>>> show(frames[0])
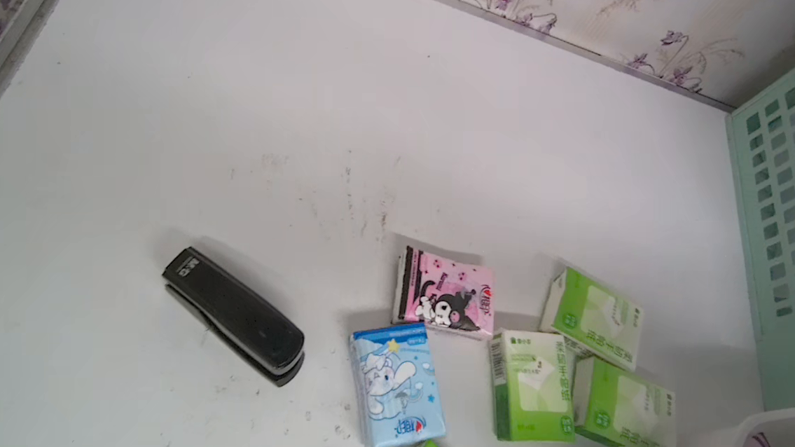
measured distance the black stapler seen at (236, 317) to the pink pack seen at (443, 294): 15 cm
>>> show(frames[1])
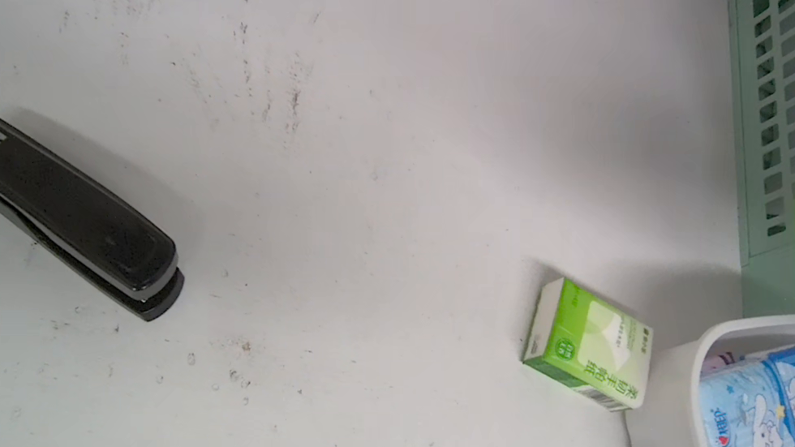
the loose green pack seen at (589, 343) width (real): 8 cm
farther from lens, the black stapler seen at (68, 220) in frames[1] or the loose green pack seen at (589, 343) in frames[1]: the loose green pack
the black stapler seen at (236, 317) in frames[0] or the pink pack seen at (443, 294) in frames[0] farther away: the pink pack
